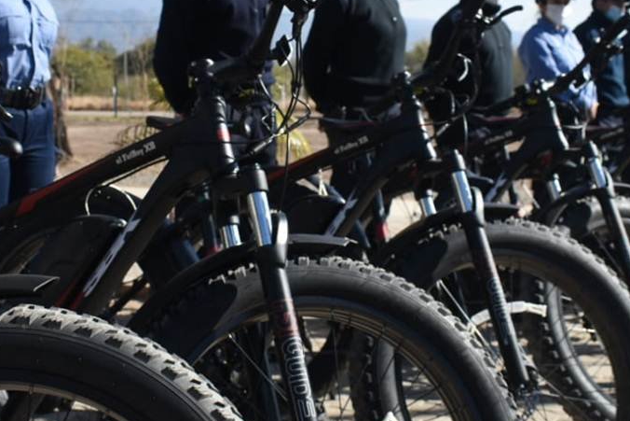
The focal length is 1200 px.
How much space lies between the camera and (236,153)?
115 inches

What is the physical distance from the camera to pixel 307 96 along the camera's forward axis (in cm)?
524

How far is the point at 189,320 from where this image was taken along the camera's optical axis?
2.73 meters

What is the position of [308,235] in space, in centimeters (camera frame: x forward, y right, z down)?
(283, -1, 6)

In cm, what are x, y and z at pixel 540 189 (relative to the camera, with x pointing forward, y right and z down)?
(491, 91, -9)

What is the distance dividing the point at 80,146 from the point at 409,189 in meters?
19.2

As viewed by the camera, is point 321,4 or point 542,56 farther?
point 542,56

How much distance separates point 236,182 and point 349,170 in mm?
1577

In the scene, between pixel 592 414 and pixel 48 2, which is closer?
pixel 592 414

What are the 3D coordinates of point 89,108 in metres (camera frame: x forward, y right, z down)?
(43.27, -8.21, -3.70)

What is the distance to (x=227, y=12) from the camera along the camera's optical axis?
483 centimetres

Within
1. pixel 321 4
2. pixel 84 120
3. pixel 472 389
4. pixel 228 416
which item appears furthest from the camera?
pixel 84 120

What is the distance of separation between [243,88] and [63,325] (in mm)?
1124

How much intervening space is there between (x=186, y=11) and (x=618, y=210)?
1.86m

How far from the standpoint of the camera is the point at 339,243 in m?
2.83

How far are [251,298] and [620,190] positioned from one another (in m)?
3.14

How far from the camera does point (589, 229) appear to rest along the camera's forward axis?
175 inches

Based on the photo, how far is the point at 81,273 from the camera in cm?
304

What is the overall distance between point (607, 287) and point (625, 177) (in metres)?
3.26

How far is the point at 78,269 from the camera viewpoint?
10.0 ft

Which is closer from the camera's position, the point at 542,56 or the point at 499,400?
the point at 499,400

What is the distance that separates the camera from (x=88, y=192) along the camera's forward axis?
3.09 m

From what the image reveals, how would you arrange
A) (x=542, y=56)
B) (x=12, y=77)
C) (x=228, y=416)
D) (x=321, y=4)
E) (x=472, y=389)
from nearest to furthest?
(x=228, y=416) < (x=472, y=389) < (x=12, y=77) < (x=321, y=4) < (x=542, y=56)
